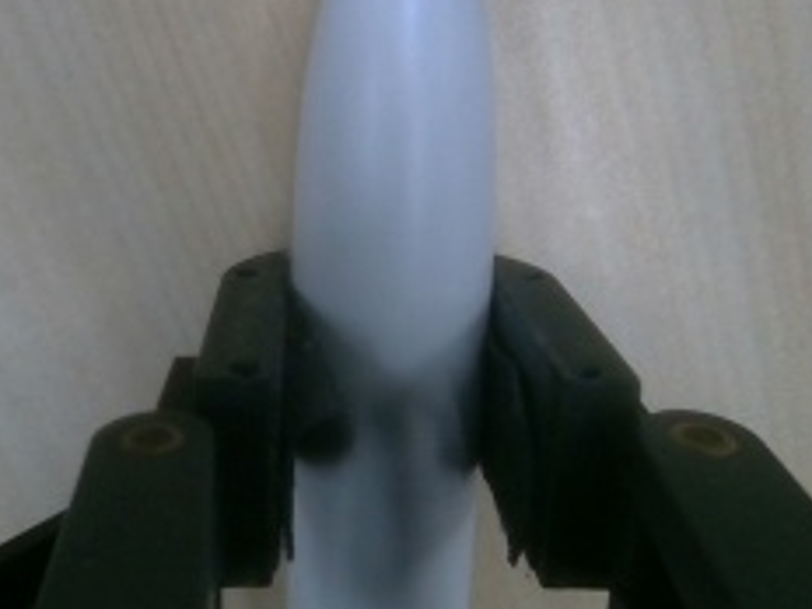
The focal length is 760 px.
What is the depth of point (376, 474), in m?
0.083
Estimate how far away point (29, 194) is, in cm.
10.7
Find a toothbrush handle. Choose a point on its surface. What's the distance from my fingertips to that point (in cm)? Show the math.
Where the fingertips would meet: at (370, 306), depth ≈ 11.2 cm
Toothbrush handle: at (400, 138), depth ≈ 7.6 cm
Ahead = object depth - fingertip depth = 7.6 - 11.2 = -3.6 cm
Right of the fingertips ≈ 0.0 cm
Down from the fingertips ≈ -1.9 cm
Straight-line distance = sqrt(ahead^2 + right^2 + down^2) = sqrt((-3.6)^2 + 0.0^2 + (-1.9)^2) = 4.1 cm
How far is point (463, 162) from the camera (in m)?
0.077
